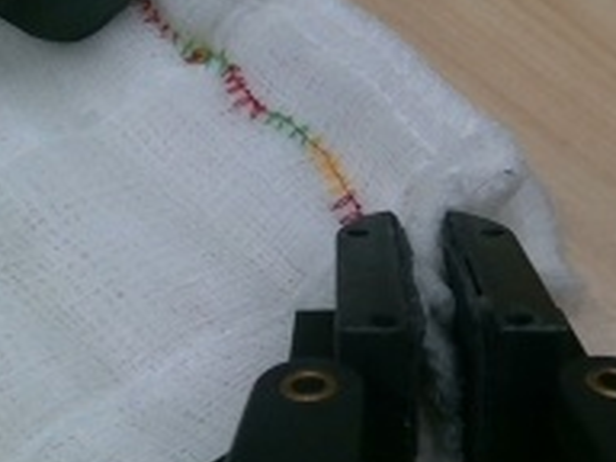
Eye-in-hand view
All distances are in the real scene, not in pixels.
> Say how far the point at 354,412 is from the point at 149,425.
0.038 metres
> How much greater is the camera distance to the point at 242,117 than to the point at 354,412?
0.052 metres
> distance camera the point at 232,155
0.109 metres
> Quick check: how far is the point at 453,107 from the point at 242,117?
0.034 metres
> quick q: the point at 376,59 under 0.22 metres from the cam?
Yes
